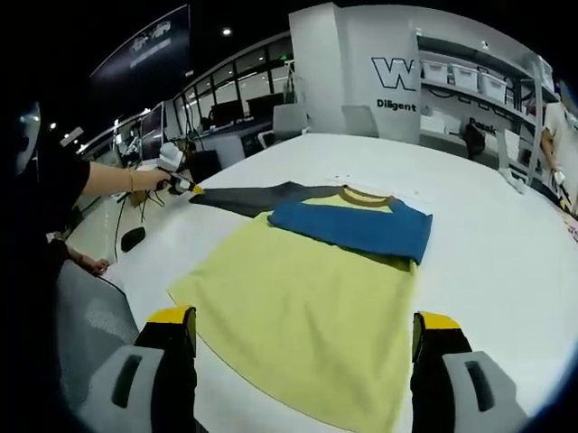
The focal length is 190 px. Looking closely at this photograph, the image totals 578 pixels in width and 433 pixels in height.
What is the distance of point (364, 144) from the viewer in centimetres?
80.9

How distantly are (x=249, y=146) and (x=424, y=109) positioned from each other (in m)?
2.15

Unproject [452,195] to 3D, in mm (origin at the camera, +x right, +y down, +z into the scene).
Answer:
(423, -84, 399)

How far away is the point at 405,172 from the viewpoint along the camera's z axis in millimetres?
525

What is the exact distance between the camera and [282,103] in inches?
106.67

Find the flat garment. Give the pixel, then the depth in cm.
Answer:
[307, 316], 21.8 cm

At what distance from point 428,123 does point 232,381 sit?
2211 millimetres

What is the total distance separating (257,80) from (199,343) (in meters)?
4.37

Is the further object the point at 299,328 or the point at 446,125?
the point at 446,125

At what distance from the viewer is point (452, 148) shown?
1530 mm

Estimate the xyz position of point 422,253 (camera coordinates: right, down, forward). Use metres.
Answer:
(0.187, 0.042, 0.244)

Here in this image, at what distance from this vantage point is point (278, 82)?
2901 mm

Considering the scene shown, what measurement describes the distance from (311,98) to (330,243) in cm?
256.7

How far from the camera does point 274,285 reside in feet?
0.86

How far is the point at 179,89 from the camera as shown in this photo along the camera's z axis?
4.05 meters

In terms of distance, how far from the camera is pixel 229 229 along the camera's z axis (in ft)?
1.27

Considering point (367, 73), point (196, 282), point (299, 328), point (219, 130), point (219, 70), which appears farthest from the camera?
point (219, 70)

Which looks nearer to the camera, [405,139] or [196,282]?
[196,282]
